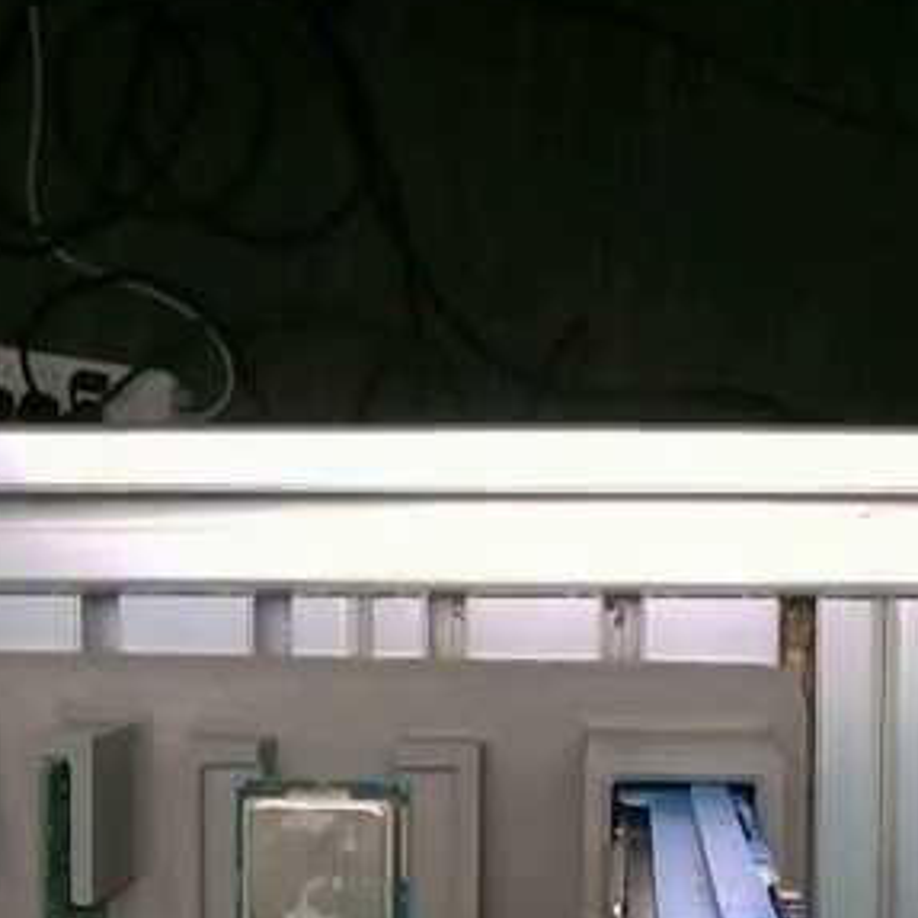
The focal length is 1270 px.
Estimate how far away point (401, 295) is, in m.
1.112
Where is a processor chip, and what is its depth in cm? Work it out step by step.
Position in the image: (324, 887)
Edges: (241, 866), (398, 866)
Apparent size = 398 - 241 = 157 px
Actual size ≈ 3.4 cm
Distance from the camera = focal length · actual size / apparent size = 1270 · 3.4 / 157 = 27.5 cm
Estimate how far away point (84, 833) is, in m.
0.259
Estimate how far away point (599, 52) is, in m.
1.103
